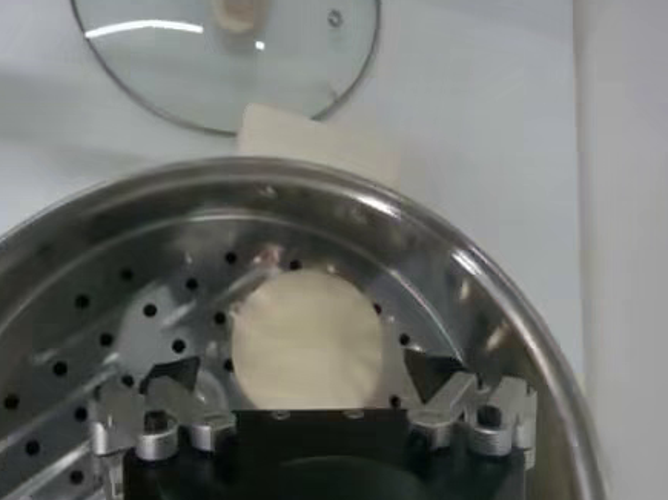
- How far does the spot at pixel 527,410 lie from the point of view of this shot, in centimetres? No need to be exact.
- About 17 cm.
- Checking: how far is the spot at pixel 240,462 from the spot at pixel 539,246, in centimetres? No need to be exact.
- Approximately 42 cm.
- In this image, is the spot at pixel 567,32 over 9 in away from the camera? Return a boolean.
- True
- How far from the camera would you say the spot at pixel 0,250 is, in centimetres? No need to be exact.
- It's about 17 cm away.
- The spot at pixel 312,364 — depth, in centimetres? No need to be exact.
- About 24 cm from the camera.
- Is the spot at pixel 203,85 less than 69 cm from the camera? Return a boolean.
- True
